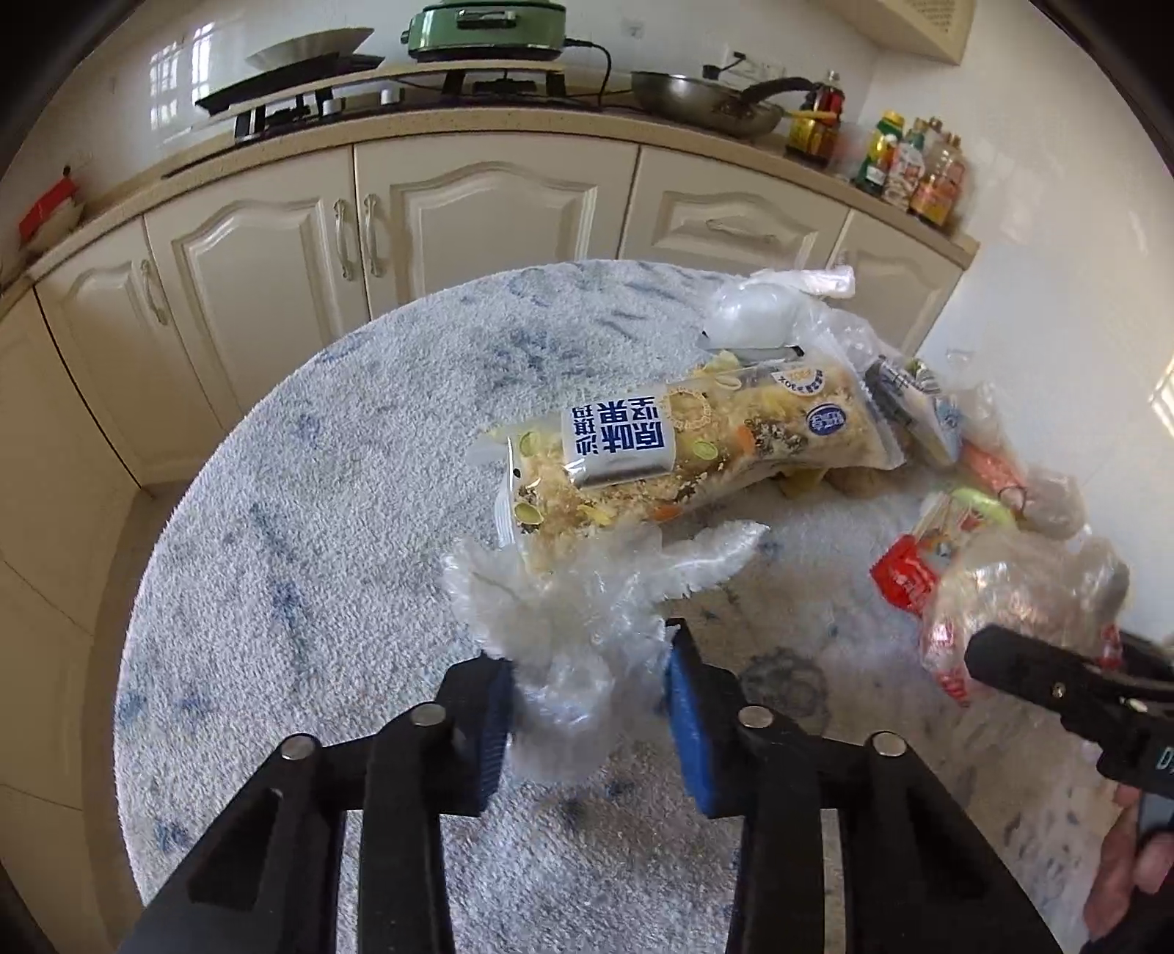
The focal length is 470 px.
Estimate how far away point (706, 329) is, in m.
0.25
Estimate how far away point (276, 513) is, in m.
0.15
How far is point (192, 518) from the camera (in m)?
0.14
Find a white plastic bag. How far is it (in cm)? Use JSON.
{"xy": [580, 630], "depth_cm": 11.0}
